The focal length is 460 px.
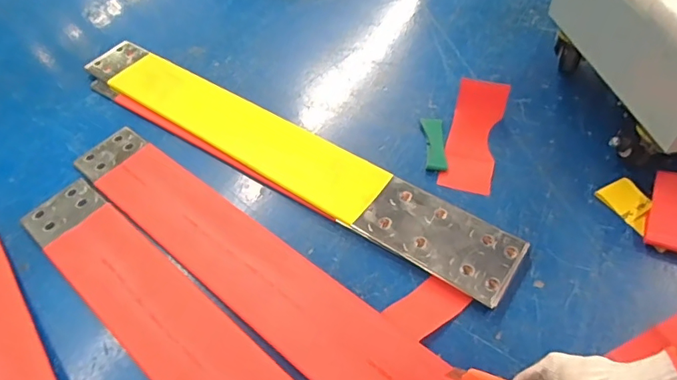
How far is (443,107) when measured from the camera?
0.733 meters

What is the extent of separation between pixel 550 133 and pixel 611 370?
0.390 meters

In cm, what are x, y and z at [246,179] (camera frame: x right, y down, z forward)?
(-13.2, -1.6, 66.6)

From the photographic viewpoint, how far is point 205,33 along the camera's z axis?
905 mm

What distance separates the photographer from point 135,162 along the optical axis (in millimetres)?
686

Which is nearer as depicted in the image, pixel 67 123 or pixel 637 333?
pixel 637 333

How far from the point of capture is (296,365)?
482mm

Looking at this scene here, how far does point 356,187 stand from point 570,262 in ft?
0.899

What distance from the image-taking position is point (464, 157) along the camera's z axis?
2.170ft

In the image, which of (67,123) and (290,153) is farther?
(67,123)

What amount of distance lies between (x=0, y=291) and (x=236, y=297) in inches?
11.72

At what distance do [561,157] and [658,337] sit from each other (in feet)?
0.883

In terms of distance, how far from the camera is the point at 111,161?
0.695 m

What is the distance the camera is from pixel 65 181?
0.694m

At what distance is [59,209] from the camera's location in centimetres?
65.1

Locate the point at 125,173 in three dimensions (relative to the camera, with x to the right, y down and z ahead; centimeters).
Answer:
(-30.7, -2.4, 67.2)

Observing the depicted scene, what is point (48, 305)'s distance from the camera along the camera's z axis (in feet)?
1.825

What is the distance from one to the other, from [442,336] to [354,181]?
22.6 cm

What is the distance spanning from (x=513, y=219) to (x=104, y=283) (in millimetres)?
515

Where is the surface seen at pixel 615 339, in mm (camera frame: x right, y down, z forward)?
(292, 158, 490)

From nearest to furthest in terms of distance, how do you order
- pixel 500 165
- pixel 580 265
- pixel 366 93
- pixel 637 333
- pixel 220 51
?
pixel 637 333, pixel 580 265, pixel 500 165, pixel 366 93, pixel 220 51

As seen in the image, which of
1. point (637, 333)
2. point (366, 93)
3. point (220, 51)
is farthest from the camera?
point (220, 51)
